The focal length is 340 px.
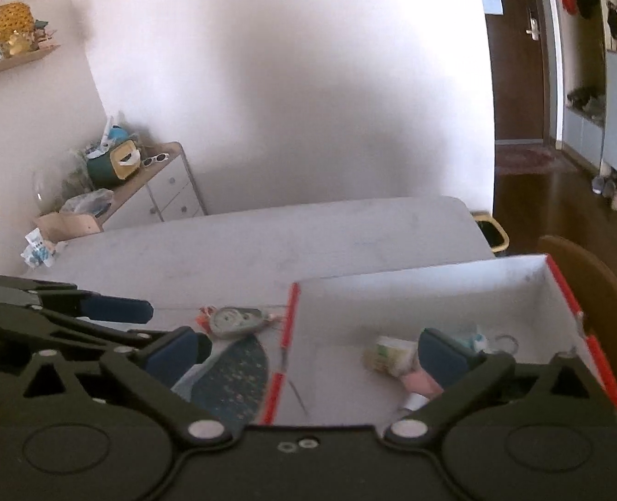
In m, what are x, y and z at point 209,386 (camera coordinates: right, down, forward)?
(-0.119, 0.163, 0.377)

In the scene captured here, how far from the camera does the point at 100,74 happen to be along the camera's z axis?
1134 millimetres

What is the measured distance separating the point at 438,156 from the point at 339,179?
38.9 cm

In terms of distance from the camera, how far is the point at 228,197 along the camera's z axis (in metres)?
1.415

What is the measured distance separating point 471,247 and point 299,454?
490mm

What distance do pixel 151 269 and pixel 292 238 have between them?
0.287m

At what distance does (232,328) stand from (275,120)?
0.964 meters

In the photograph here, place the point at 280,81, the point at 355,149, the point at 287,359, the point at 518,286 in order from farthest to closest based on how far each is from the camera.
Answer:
the point at 355,149, the point at 280,81, the point at 518,286, the point at 287,359

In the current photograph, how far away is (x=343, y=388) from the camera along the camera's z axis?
33.6 cm

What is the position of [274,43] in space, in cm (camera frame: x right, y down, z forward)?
(-11.8, -71.4, 103.1)

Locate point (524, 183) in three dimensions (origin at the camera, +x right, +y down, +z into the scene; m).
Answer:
(1.443, -0.453, 1.951)

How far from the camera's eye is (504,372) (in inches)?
2.87

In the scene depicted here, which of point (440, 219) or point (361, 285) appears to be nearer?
point (361, 285)

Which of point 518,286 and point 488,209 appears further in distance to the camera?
point 488,209

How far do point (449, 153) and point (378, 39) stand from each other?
489 mm

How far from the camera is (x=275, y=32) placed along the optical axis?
100.6cm

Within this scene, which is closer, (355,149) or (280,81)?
(280,81)

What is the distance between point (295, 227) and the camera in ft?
2.049

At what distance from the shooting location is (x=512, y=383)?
73mm

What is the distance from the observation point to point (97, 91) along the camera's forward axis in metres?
1.174

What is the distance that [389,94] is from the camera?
1.085 metres

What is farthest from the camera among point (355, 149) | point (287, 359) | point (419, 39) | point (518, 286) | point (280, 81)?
point (355, 149)

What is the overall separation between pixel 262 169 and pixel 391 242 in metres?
0.904
